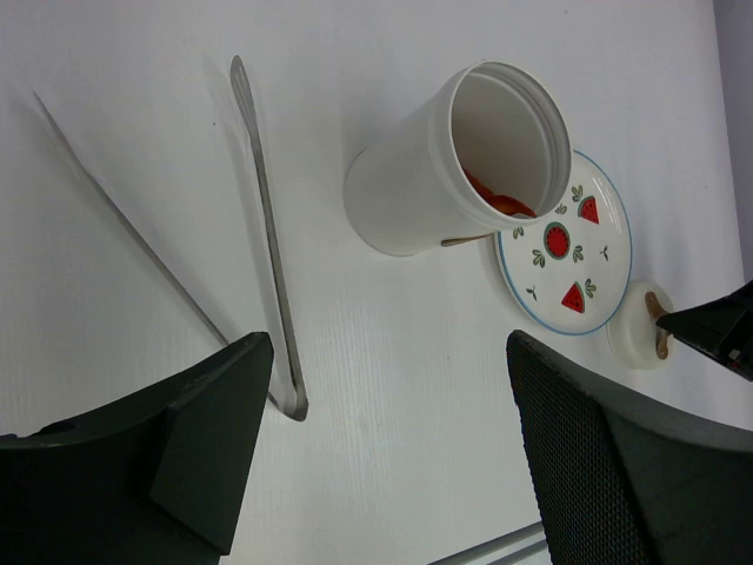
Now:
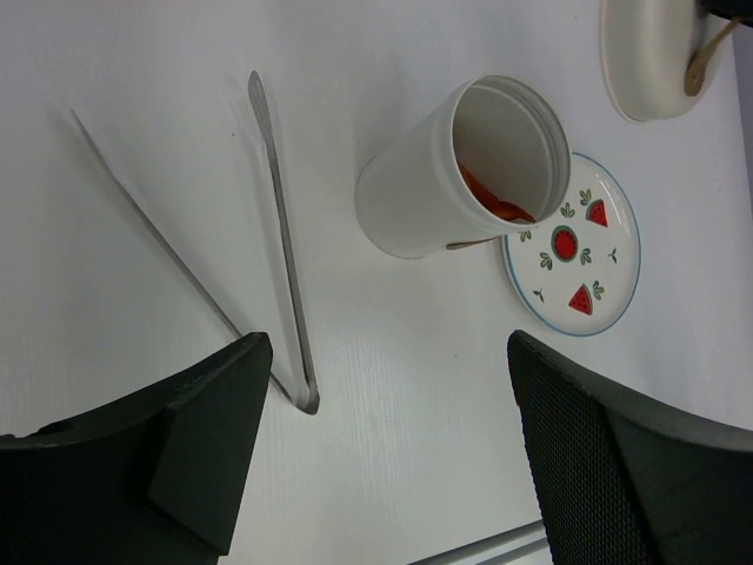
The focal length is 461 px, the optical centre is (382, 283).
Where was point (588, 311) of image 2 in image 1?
[581, 309]
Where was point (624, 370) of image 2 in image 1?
[616, 368]
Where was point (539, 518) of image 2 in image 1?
[538, 520]
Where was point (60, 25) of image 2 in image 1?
[21, 0]
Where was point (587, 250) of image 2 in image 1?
[579, 247]
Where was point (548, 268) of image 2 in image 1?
[541, 266]
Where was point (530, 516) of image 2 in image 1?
[527, 519]
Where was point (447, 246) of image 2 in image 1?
[442, 243]
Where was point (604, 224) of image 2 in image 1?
[595, 220]
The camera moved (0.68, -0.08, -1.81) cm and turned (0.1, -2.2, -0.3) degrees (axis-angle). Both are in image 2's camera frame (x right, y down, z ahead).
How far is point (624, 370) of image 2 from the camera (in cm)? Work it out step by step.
Match in image 1: (616, 368)
Lens distortion: small
With the camera's turn undone = (616, 368) rotated by (-0.1, 2.2, 0.3) degrees = (638, 372)
Shift in x = 638 - 624 = 14 px
Pixels from centre = 638 - 382 = 256 px
Depth = (focal length * move right - pixels from centre * move ahead) / shift = (461 * 0.68 - 256 * (-1.81)) / 14 = (313.48 - (-463.36)) / 14 = 776.84 / 14 = 55.5 cm
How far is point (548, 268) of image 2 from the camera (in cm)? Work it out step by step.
Match in image 1: (541, 266)
Lens distortion: small
With the camera's turn undone = (541, 266) rotated by (-0.1, 2.2, 0.3) degrees = (561, 267)
Shift in x = 561 - 548 = 13 px
Pixels from centre = 561 - 382 = 179 px
Depth = (focal length * move right - pixels from centre * move ahead) / shift = (461 * 0.68 - 179 * (-1.81)) / 13 = (313.48 - (-323.99)) / 13 = 637.47 / 13 = 49.0 cm
